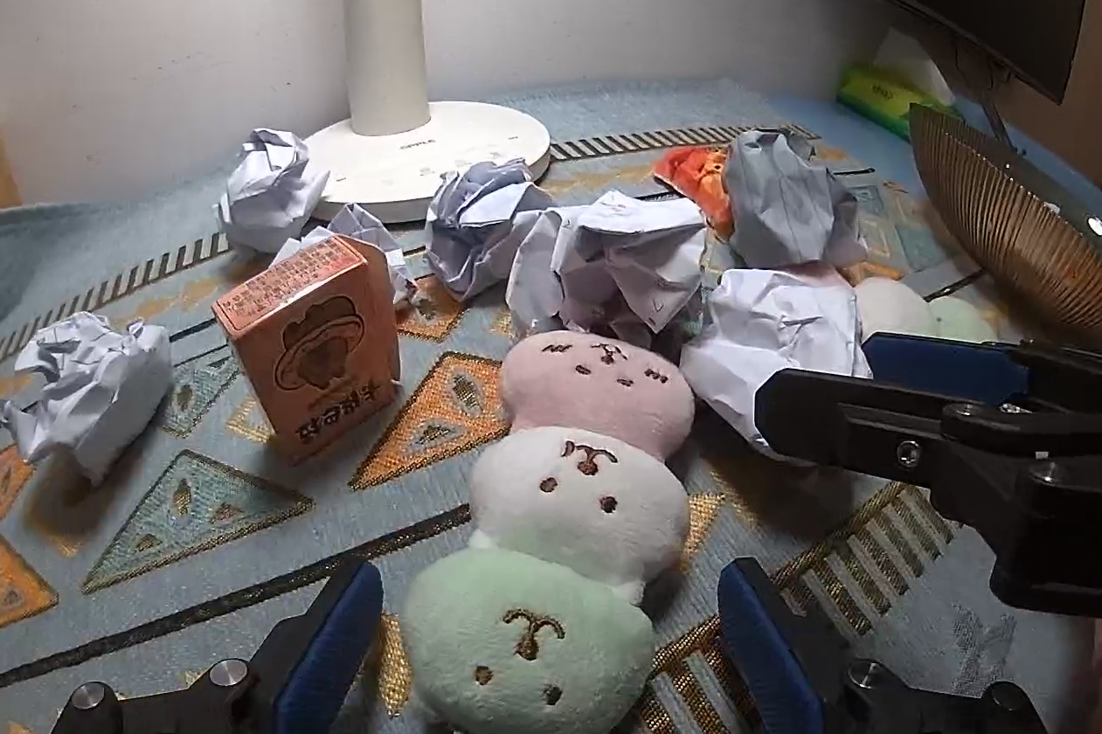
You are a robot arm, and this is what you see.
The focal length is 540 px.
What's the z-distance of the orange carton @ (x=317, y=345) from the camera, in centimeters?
Roughly 12.8 cm from the viewpoint.

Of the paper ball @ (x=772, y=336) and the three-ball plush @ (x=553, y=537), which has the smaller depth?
That's the three-ball plush.

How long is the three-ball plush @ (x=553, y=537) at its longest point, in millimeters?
I'd say 51 mm.

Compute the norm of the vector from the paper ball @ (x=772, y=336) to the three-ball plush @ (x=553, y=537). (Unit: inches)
Looks like 3.1 in.

